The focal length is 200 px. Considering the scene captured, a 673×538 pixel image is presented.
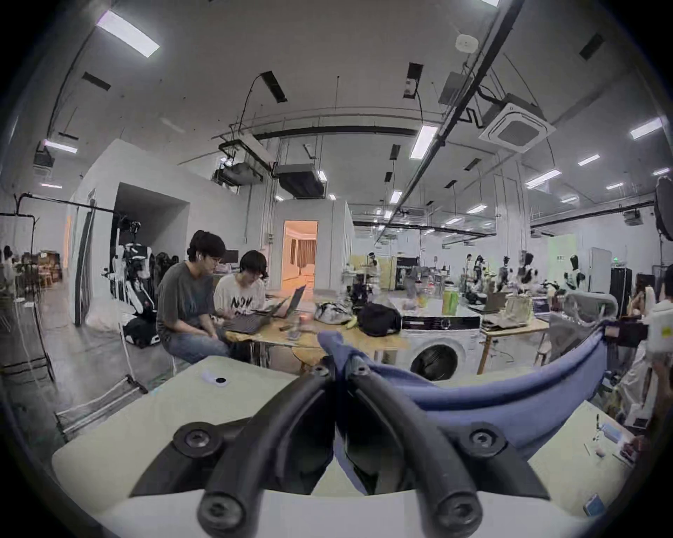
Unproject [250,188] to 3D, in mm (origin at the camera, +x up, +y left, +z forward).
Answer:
(2548, 2699, 5573)

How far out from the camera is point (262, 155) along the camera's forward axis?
3753 mm

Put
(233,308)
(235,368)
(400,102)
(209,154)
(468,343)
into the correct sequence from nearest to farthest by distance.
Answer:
(235,368)
(468,343)
(233,308)
(400,102)
(209,154)

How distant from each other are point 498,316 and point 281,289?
5844 mm

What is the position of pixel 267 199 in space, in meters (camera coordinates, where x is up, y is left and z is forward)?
(2.194, 2.137, 5.724)

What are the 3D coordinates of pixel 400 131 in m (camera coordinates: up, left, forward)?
(2.560, -1.180, 2.992)

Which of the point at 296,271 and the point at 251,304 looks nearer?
the point at 251,304

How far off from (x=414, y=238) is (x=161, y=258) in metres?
8.839

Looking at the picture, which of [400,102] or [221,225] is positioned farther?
[221,225]

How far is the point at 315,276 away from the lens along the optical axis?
6.138m

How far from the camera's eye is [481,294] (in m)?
5.121

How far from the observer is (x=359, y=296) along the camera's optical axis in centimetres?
245.0

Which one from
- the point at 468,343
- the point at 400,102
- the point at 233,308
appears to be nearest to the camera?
the point at 468,343

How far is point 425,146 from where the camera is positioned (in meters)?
3.078

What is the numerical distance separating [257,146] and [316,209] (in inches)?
116.19

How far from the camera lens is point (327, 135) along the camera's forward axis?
544.0cm

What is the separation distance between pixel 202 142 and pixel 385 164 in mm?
6707

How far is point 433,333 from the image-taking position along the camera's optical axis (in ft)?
3.673

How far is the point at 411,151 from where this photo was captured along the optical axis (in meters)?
3.401

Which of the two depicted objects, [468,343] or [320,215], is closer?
[468,343]

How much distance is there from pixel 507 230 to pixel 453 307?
6.076 meters

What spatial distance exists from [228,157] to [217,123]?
5.926 feet

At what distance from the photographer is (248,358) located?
1242 millimetres
